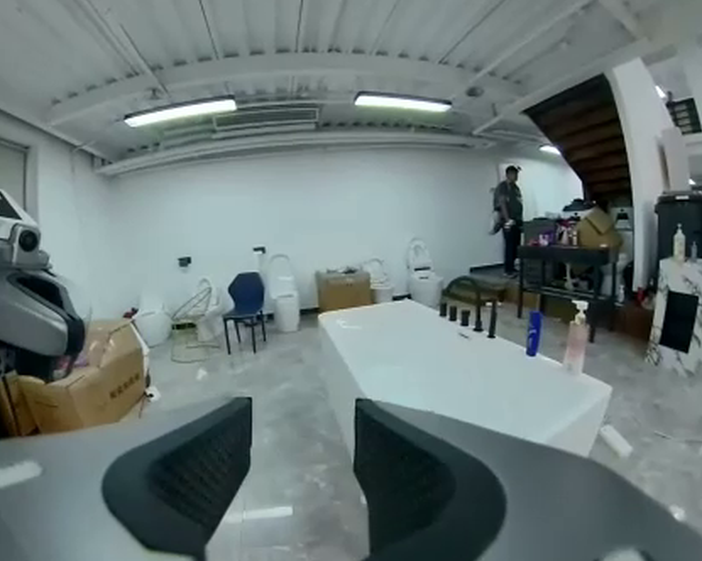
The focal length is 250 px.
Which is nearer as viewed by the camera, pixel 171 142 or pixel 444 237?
pixel 171 142

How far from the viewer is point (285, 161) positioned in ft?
11.72

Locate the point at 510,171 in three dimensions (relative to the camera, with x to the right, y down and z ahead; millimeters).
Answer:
(2742, -1807, 3927)

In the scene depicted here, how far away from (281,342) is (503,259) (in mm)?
4483

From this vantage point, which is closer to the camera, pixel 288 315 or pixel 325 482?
pixel 325 482

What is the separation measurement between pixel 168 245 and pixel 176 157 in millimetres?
1311

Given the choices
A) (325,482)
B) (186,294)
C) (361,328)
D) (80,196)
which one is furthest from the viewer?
(186,294)

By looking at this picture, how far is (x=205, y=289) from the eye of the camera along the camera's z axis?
318.3 cm

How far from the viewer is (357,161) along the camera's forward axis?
3888 mm

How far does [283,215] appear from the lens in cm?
366.7

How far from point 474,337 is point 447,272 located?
345.3cm

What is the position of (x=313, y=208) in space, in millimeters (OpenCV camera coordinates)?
(-550, -1100, 3782)

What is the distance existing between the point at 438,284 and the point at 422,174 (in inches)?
74.48

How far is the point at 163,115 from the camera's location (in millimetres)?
1887

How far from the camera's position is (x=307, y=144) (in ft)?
11.52

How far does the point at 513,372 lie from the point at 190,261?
3900mm

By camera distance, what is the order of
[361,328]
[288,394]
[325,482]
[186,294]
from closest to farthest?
[325,482] → [361,328] → [288,394] → [186,294]

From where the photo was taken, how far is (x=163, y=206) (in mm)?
3101

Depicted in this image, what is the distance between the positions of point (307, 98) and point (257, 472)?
3523mm

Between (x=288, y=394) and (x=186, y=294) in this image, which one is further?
(x=186, y=294)

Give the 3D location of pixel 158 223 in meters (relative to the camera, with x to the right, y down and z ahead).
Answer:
(-2.854, -0.865, 3.109)

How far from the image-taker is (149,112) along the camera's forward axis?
1.77 meters

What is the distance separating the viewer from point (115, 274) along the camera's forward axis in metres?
2.86
